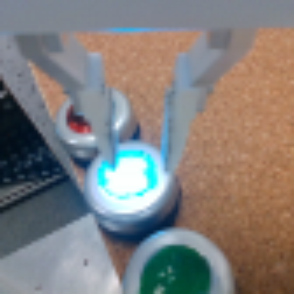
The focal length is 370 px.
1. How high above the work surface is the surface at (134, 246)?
around 0.000 meters
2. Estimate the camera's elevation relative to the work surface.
around 0.254 meters
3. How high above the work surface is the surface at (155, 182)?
around 0.038 meters
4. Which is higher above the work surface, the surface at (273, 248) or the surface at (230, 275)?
the surface at (230, 275)
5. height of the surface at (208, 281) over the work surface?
around 0.041 meters
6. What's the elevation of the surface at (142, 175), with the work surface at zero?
around 0.042 meters
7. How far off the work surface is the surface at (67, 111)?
around 0.042 meters
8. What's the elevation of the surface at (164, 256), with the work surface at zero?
around 0.041 meters
